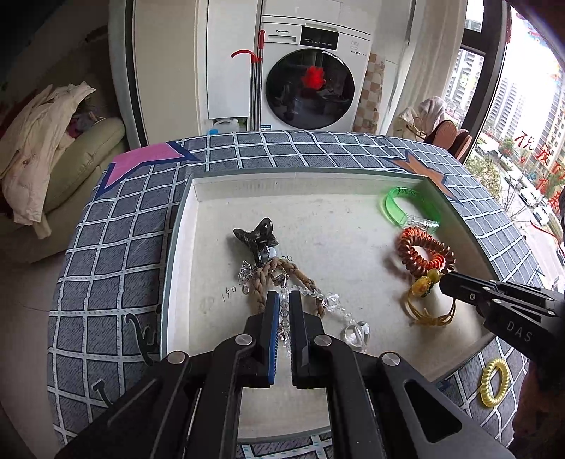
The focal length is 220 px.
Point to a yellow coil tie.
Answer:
[494, 381]

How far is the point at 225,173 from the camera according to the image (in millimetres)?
201

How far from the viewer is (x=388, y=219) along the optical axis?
22.2cm

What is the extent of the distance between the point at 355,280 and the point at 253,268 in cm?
8.2

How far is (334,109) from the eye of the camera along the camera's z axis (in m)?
1.067

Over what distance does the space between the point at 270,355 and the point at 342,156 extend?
1.009ft

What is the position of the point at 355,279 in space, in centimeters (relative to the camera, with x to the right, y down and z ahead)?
(5.7, 3.1, 17.0)

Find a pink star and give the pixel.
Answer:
(134, 158)

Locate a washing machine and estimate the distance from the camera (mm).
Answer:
[311,74], 885 mm

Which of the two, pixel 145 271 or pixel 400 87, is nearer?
pixel 145 271

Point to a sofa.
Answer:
(81, 159)

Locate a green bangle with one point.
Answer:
(398, 208)

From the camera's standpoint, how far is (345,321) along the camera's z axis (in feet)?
0.480

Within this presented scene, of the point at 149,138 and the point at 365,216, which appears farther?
the point at 149,138

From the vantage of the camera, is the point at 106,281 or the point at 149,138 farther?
the point at 149,138

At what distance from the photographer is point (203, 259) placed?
6.77 inches

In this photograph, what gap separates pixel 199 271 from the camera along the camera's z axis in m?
0.165

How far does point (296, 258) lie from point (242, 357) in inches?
4.55

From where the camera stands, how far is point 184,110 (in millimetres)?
707

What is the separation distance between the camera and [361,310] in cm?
15.3

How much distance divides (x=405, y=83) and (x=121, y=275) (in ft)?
4.672

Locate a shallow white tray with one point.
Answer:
(184,226)

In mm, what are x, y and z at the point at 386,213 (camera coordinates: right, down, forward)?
(116, -32, 228)
